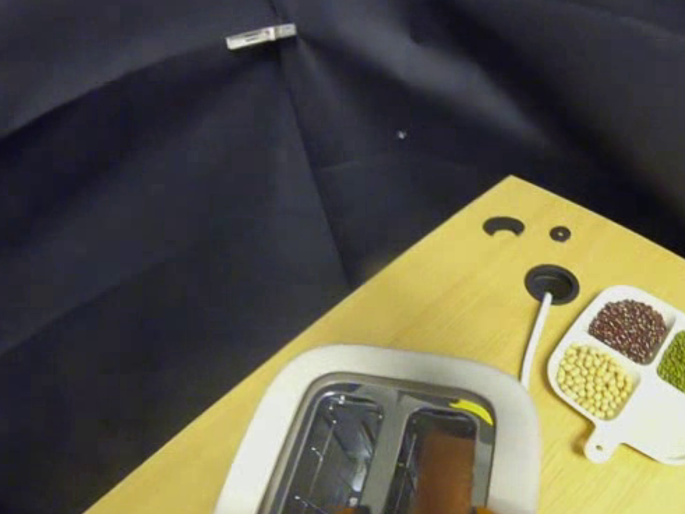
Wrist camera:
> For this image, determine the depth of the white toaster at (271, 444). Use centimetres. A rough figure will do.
17 cm.
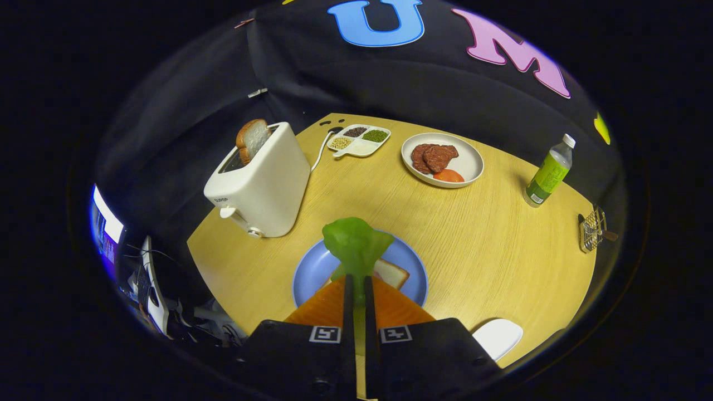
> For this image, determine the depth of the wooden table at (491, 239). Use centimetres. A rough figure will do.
27 cm.
